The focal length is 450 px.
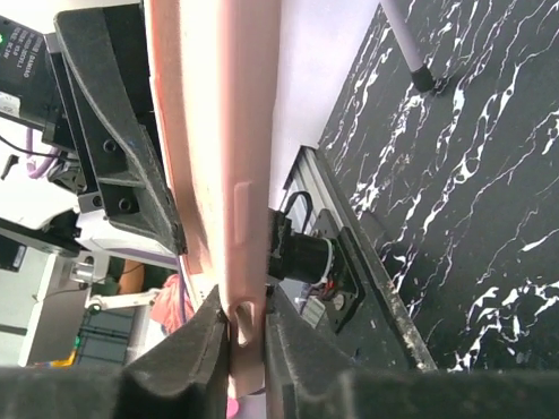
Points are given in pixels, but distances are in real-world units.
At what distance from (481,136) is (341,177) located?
273 mm

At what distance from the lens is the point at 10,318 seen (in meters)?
2.939

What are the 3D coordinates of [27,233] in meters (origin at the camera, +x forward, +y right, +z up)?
(0.510, -0.301, -0.029)

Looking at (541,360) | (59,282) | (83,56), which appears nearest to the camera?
(83,56)

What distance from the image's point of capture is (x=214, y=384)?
0.076 meters

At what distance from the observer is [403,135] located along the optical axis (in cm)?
50.7

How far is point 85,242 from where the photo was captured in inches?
21.81

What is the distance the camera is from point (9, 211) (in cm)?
48.9

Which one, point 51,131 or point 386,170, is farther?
point 386,170

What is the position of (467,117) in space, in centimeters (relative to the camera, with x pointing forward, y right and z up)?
(40.8, 16.7, 8.2)

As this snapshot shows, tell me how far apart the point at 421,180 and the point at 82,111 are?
0.337m

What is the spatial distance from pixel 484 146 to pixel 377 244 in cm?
16.4

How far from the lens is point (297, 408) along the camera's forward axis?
0.182ft

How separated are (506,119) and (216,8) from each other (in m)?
0.347

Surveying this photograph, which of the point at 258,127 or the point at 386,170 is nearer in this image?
the point at 258,127

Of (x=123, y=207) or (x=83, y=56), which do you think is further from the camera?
(x=123, y=207)

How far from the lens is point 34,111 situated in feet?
0.879

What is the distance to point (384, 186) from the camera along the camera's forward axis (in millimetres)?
518

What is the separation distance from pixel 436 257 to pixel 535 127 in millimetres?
129

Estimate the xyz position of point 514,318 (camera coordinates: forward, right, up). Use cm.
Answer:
(30.1, 15.7, -7.3)

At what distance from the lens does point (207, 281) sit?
0.548ft

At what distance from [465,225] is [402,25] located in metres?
0.201

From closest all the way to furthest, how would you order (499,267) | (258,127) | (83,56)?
(258,127), (83,56), (499,267)
